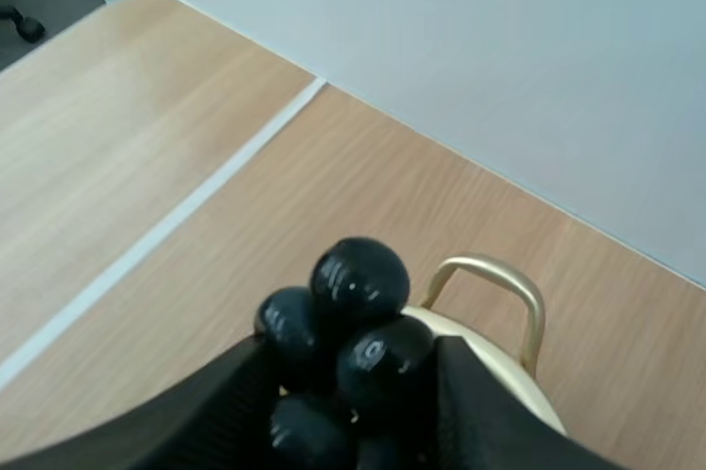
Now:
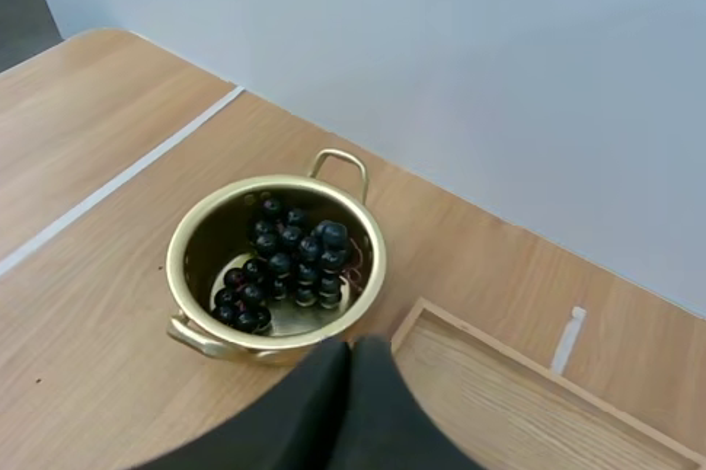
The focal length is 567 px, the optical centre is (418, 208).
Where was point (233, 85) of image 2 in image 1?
[311, 75]
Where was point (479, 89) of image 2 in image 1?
out of view
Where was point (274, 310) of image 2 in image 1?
out of view
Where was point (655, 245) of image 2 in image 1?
out of view
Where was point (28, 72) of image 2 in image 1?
[30, 74]
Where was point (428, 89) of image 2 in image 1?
[674, 108]
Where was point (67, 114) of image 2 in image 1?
[71, 141]
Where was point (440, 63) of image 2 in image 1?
out of view
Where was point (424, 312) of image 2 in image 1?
out of view
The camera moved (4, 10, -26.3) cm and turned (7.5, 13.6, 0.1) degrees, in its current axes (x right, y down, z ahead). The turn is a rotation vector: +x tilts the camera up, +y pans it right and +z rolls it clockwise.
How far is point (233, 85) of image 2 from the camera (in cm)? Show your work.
Same point in image 1: (311, 75)
Lens distortion: small
Corrected for the turn = (311, 75) rotated by (-7.5, -13.6, -0.1) degrees = (166, 145)
Parallax in x = 166 − 233 = -67 px
Pixels from centre = 166 − 418 = -252 px
Depth = (focal length × move right − pixels from centre × move ahead) / parallax = (567 × 4 − (-252) × (-26.3)) / (-67) = (2268 − 6627.6) / (-67) = -4359.6 / (-67) = 65.1 cm
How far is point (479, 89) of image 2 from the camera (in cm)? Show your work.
Same point in image 1: out of view, so can't triangulate
Estimated depth ≈ 49.6 cm
